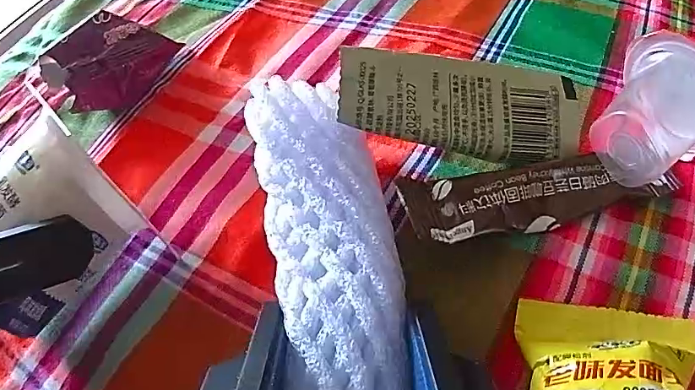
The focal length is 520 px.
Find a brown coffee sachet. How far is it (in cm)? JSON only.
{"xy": [535, 196], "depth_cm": 14.2}
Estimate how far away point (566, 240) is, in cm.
14.5
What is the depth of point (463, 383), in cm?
8.7
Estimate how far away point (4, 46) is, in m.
1.053
